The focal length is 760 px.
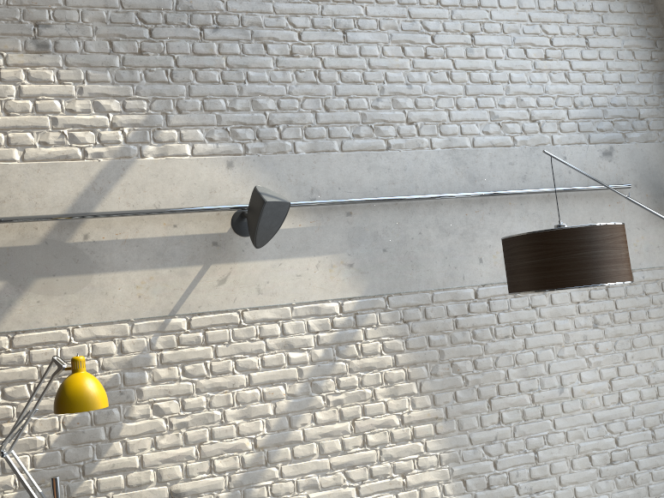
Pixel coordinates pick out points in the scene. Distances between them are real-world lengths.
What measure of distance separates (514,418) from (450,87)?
189 centimetres

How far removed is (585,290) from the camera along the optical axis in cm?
457

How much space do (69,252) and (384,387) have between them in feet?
5.71

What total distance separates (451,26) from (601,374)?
2.21 m

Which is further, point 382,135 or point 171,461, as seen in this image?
point 382,135

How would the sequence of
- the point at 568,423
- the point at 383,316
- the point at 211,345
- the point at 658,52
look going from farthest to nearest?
the point at 658,52, the point at 568,423, the point at 383,316, the point at 211,345

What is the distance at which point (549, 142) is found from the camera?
4.60 meters

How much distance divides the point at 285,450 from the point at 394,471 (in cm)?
61

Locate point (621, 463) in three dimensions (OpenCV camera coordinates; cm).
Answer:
(167, 123, 452)

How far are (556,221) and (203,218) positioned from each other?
2.11m

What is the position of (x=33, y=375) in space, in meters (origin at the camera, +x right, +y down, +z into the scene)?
(-1.35, 0.57, 3.40)

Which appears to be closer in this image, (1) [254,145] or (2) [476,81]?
(1) [254,145]

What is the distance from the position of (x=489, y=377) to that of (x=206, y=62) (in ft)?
7.51

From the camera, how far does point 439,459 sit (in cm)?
410

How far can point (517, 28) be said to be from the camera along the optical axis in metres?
4.60

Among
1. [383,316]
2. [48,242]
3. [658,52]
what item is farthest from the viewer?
[658,52]

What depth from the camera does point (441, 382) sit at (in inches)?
163

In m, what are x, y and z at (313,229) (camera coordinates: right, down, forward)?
(-0.10, -0.10, 3.97)

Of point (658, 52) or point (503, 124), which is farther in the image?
point (658, 52)

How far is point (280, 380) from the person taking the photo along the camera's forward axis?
12.5ft

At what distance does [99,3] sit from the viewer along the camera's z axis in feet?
12.1

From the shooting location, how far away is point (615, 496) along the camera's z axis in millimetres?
4473

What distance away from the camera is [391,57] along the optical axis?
14.0ft
